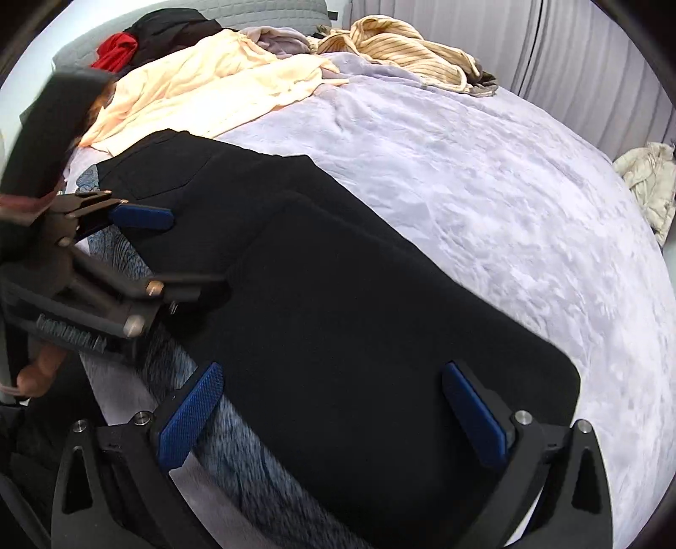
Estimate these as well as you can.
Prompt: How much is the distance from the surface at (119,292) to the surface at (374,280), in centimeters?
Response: About 13.2 cm apart.

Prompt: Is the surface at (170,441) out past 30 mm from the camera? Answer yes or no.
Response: yes

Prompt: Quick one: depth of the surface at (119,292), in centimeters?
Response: It's about 9.5 cm away.

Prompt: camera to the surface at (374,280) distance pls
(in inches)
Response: Roughly 5.4 in from the viewpoint.

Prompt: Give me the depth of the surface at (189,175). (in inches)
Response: The surface at (189,175) sits about 8.3 in away.

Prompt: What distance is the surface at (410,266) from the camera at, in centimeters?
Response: 13.9 cm or so.

